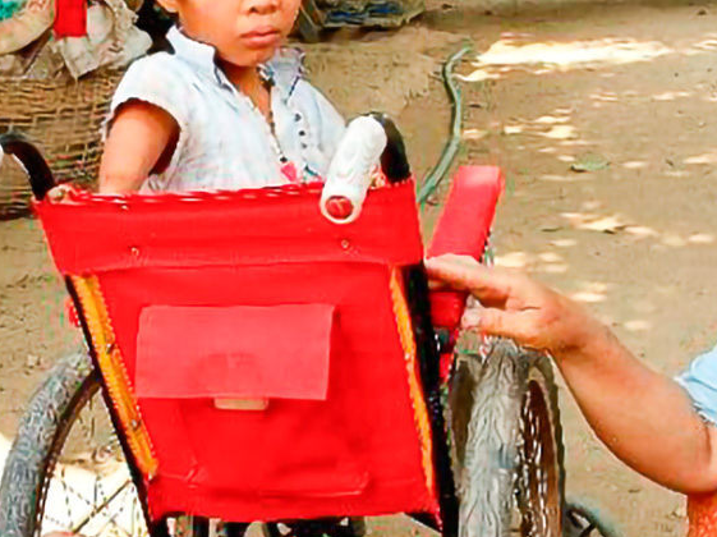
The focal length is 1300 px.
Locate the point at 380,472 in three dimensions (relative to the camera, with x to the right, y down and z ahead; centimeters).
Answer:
(3, 29, 183)

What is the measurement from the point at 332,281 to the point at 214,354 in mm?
179

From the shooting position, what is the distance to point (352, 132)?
1447 millimetres

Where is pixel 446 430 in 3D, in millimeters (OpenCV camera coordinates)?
(122, 226, 1825)

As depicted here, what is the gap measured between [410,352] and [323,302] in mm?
134

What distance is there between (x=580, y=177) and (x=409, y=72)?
7.87ft

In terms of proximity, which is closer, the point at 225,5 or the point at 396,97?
the point at 225,5

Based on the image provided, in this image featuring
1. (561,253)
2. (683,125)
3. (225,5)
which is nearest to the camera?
(225,5)

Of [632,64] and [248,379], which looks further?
[632,64]

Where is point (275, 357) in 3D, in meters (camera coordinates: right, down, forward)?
(-0.10, 0.11, 1.62)

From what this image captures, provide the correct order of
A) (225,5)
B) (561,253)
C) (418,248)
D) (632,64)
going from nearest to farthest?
1. (418,248)
2. (225,5)
3. (561,253)
4. (632,64)

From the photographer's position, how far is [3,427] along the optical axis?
10.7 ft

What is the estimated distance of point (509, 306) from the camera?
1720 millimetres

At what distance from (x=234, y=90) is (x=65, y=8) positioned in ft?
10.2

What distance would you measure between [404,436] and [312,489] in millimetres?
157

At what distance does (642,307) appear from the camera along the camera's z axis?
3954 mm

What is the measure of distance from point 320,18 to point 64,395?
7513 millimetres

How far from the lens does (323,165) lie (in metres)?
2.27

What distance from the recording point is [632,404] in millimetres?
1797

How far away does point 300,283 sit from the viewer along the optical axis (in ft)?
5.32

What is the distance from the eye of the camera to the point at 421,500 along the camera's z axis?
6.14 ft

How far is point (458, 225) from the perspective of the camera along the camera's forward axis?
1.86 m

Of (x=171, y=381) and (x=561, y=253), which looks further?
(x=561, y=253)
